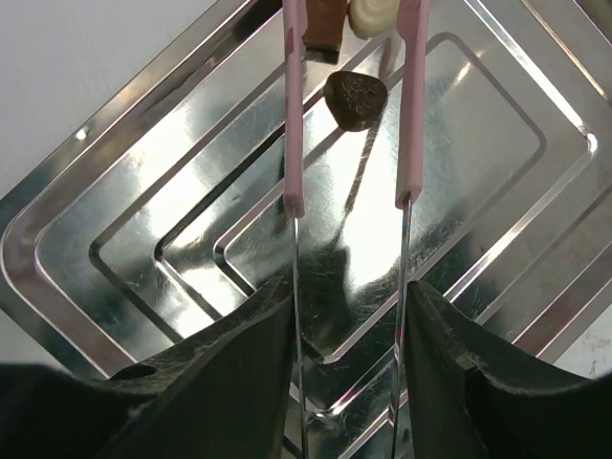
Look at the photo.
Operator: Estimate how far from the lens pixel (x=102, y=214) is. (in inches) Return JSON.
Robot: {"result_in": 9.8}
Operator: Pixel (x=334, y=315) is how far from the camera in inches? Return JSON.
Robot: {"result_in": 9.8}
Operator: What depth would a depth sensor at the camera report for pixel (x=546, y=156) in inches? Return JSON.
Robot: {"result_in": 9.6}
Operator: Is pixel (x=368, y=196) more distant from the camera than 6.8 inches? Return JSON.
Robot: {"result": true}
Operator: How far away does pixel (x=30, y=253) sit from the point where this was shot in inches? Return JSON.
Robot: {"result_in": 9.8}
Operator: Can you estimate how far pixel (x=368, y=196) is from pixel (x=546, y=156) in inches? Return JSON.
Robot: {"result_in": 4.1}
Operator: If I'm looking through this camera, how far away is pixel (x=184, y=308) in inches? Return JSON.
Robot: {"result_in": 9.8}
Operator: What depth does the camera see pixel (x=553, y=191) at in inches? Return JSON.
Robot: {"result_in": 9.6}
